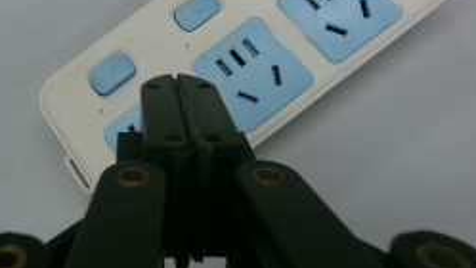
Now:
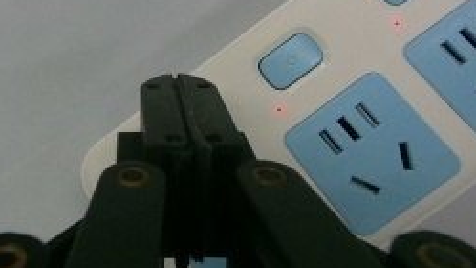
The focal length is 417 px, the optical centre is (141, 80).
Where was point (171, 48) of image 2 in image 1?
[116, 13]
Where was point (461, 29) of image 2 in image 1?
out of view
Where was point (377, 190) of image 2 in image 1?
[256, 100]
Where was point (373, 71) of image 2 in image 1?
[255, 16]
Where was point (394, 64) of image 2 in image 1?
[270, 10]
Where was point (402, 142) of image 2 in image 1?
[274, 65]
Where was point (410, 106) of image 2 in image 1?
[280, 40]
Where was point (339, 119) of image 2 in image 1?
[230, 51]
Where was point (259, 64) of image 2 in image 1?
[173, 14]
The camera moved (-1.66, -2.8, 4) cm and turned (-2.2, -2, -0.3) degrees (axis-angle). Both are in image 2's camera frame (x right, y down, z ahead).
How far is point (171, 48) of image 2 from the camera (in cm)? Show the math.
In image 1: (116, 13)
Lens distortion: small
Corrected for the turn = (116, 13) rotated by (2.2, 2, 0.3) degrees = (131, -4)
Parallax in y = -4 − 48 = -52 px
Pixels from centre = -4 − 80 = -84 px
Depth = (focal length × move down − pixels from centre × move ahead) / parallax = (417 × (-2.8) − (-84) × 4) / (-52) = (-1167.6 − (-336)) / (-52) = -831.6 / (-52) = 16.0 cm
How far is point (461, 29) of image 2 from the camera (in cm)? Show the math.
In image 1: out of view, so can't triangulate
Depth by eye ≈ 11.6 cm
